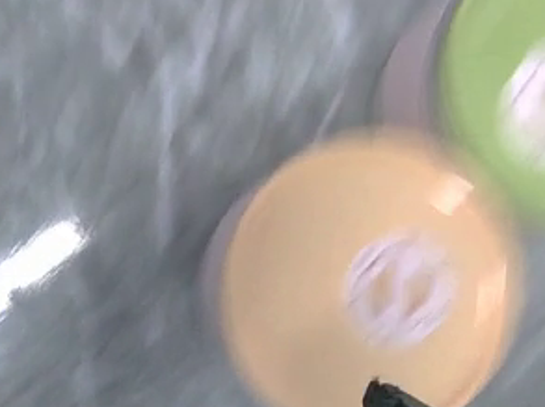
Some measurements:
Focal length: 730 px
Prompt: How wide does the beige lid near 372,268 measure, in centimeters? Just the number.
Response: 11

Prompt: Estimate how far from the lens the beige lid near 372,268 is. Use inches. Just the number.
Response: 11

